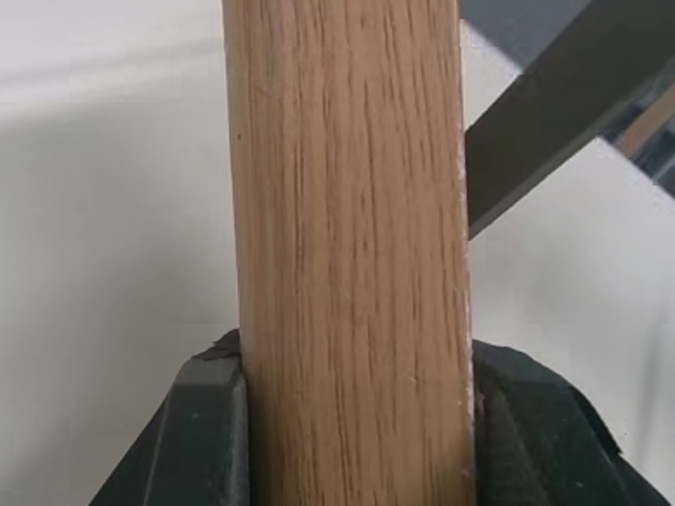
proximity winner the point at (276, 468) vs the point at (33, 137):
The point at (276, 468).
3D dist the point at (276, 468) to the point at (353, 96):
4.6 centimeters.
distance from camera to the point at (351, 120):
8.5 centimeters.
